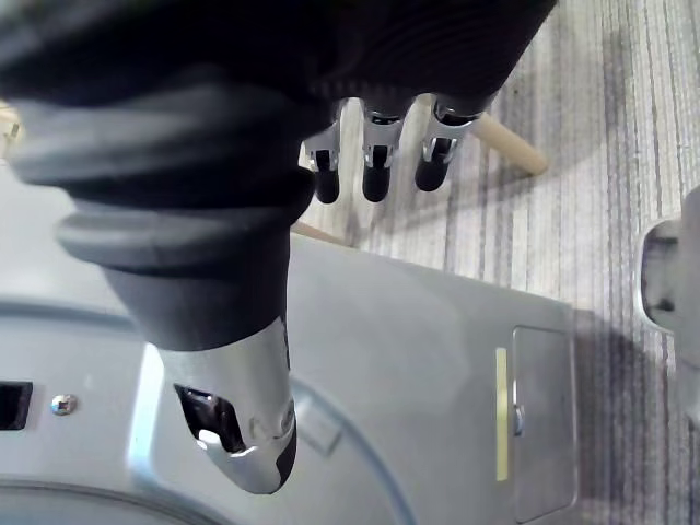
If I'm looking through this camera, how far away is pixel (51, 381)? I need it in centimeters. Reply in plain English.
The camera sees pixel (51, 381) at a depth of 15.6 centimeters.
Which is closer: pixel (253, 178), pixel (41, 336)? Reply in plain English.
Between pixel (253, 178) and pixel (41, 336), the one closer to the camera is pixel (253, 178).
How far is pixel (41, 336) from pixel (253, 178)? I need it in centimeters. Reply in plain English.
As the crow flies, pixel (41, 336) to pixel (253, 178) is 16.9 centimeters.
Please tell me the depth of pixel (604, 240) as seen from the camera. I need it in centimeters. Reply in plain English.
Pixel (604, 240) appears at a camera distance of 49.8 centimeters.
